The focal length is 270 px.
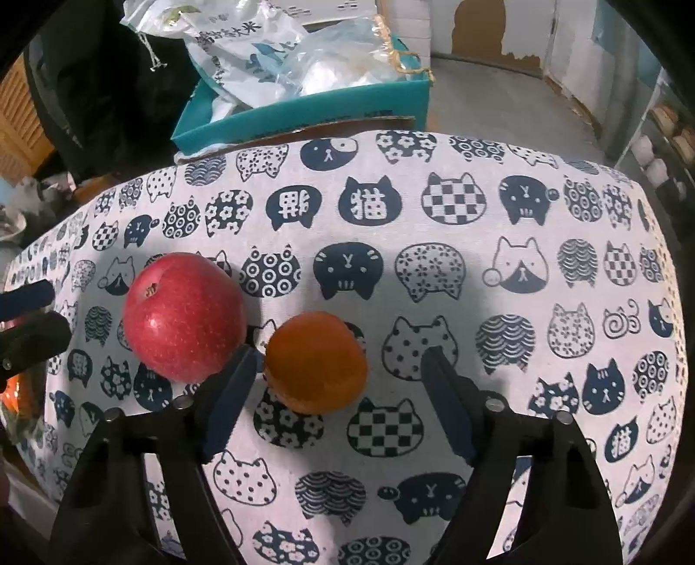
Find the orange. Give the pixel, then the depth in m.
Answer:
[316,362], 0.104 m

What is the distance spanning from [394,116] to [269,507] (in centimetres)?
39.4

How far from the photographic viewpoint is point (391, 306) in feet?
0.483

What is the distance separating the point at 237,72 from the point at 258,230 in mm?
315

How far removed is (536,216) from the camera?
0.440 ft

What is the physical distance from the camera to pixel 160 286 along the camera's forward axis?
0.102m

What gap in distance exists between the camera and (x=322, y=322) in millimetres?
114

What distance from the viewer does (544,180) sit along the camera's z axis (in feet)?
0.429

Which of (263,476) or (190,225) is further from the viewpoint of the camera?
(190,225)

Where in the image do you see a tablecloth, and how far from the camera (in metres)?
[500, 209], 0.140 metres

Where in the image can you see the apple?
[185, 316]

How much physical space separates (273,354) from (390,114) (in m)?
0.310

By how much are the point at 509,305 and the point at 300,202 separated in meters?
0.146

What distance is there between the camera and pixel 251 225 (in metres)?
0.174

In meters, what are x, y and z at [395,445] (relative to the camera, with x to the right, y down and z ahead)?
(0.031, 0.086, 0.120)

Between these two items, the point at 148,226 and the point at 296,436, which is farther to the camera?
the point at 148,226

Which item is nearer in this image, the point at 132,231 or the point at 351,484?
the point at 351,484

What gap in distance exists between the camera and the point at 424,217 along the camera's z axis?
154 mm

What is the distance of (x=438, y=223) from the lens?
0.152 m

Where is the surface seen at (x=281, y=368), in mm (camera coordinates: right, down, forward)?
(-23, 37, 109)

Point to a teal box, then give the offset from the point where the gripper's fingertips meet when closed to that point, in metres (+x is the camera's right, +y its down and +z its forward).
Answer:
(304,115), offset (-0.039, -0.236, 0.148)
